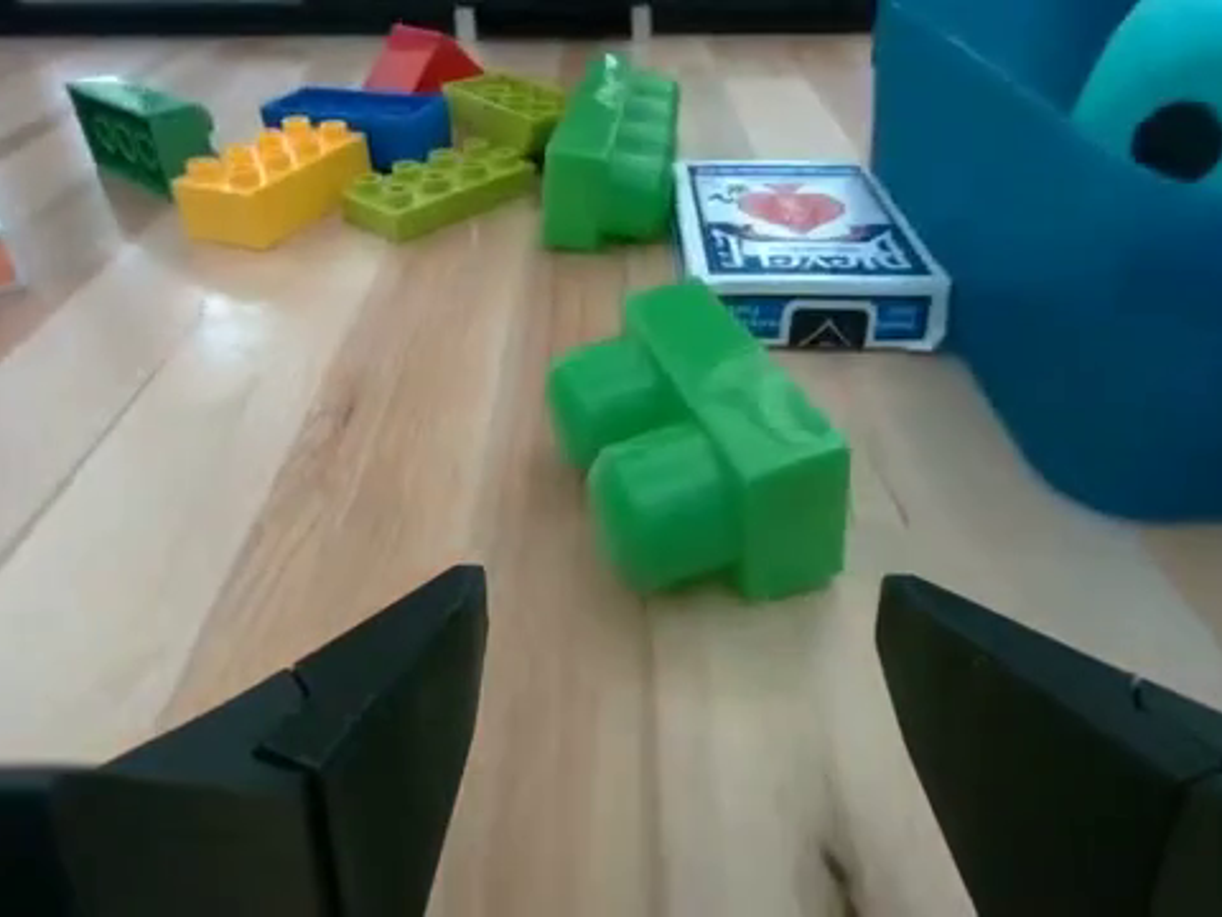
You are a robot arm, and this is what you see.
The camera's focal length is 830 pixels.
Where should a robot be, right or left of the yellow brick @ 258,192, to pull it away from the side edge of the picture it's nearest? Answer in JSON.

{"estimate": "right"}

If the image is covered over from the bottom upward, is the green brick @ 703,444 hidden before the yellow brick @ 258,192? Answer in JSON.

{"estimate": "yes"}

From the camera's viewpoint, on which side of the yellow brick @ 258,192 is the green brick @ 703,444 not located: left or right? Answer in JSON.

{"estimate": "left"}

